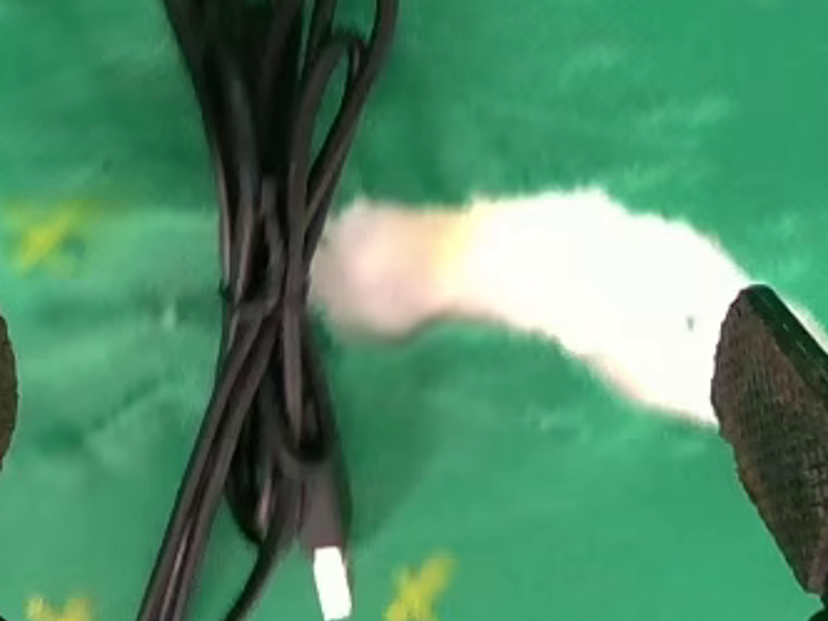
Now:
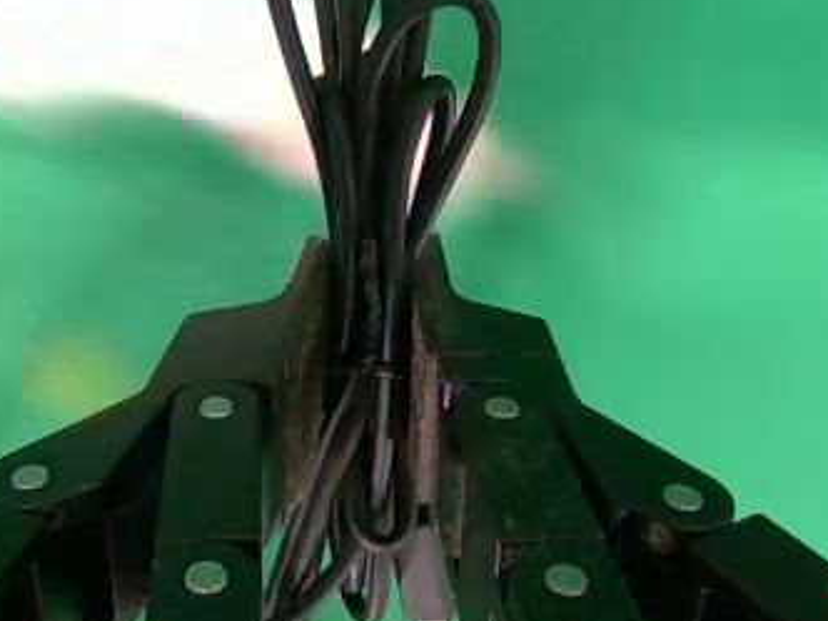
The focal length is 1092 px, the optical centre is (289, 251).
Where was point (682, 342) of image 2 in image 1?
out of view
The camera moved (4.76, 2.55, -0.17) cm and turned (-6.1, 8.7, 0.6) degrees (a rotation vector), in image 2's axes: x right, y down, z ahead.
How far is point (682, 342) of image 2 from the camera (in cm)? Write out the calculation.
In image 1: out of view, so can't triangulate
Depth ~ 22.8 cm
